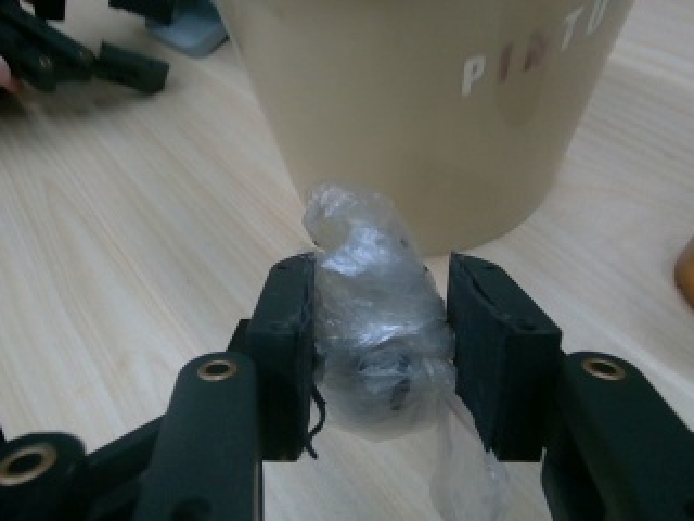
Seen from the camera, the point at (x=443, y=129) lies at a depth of 153 mm.
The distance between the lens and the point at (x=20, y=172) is 283 mm.
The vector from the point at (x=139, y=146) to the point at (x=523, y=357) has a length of 269 mm.
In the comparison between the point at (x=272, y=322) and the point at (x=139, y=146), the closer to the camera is the point at (x=272, y=322).
